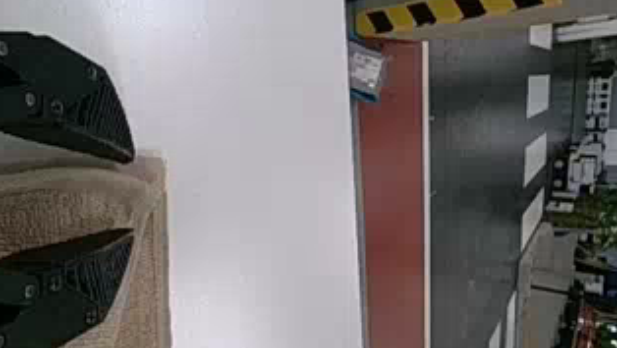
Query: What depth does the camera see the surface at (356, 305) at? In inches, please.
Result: 16.7 inches
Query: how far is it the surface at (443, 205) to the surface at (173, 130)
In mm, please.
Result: 3248 millimeters
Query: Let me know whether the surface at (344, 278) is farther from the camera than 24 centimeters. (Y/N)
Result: Y
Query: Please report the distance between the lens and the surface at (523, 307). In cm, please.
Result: 630.0 centimeters
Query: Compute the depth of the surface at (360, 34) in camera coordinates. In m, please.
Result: 2.028 meters
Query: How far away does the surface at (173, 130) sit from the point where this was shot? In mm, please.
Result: 243 millimeters
